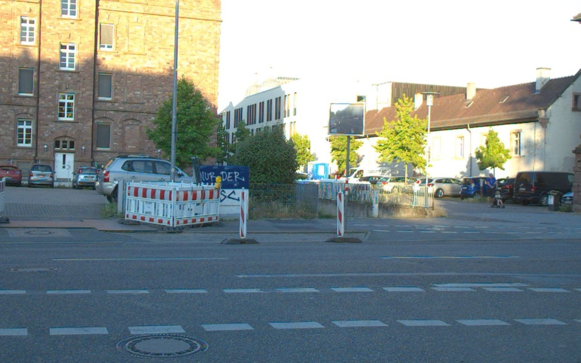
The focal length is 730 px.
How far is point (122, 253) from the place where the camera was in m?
13.3

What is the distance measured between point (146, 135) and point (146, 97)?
2.96 m

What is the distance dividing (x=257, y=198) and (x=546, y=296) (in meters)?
16.8

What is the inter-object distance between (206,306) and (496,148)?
43937 millimetres

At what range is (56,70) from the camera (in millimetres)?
55336

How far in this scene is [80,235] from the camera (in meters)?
16.6

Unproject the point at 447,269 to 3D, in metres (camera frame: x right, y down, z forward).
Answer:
(2.47, 1.32, 11.68)

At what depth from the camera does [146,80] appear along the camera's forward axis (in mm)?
58453

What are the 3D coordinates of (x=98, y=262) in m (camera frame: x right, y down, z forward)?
(-3.02, 1.21, 11.30)

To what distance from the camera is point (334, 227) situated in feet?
68.7

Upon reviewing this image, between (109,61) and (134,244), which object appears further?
(109,61)

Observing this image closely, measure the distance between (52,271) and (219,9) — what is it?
52.8 metres

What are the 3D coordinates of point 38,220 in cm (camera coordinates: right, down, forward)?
(-699, 105, 1985)

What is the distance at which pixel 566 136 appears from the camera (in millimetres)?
53254

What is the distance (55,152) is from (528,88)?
37.3m

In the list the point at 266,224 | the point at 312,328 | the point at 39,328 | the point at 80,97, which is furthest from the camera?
the point at 80,97

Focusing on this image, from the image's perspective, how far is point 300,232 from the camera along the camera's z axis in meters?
19.9

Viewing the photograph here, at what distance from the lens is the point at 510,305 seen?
8.51 m

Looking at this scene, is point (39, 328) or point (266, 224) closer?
point (39, 328)

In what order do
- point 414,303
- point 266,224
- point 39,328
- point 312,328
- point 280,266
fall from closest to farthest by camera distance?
point 39,328 → point 312,328 → point 414,303 → point 280,266 → point 266,224

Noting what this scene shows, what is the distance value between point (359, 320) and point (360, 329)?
0.27 meters

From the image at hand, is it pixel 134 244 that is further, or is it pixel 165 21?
pixel 165 21

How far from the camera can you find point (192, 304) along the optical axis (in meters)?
7.75
